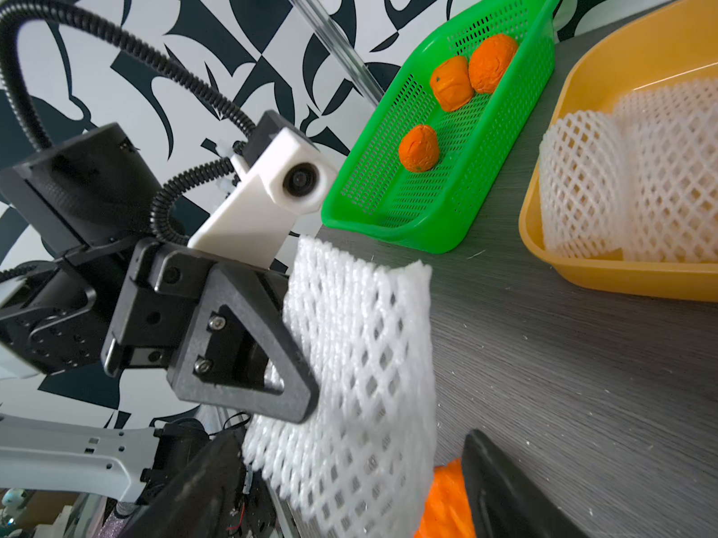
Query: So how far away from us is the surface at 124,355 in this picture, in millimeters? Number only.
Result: 139
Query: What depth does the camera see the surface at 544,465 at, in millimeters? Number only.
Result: 230
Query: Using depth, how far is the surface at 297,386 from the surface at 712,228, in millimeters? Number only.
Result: 258
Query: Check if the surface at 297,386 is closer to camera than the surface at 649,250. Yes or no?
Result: yes
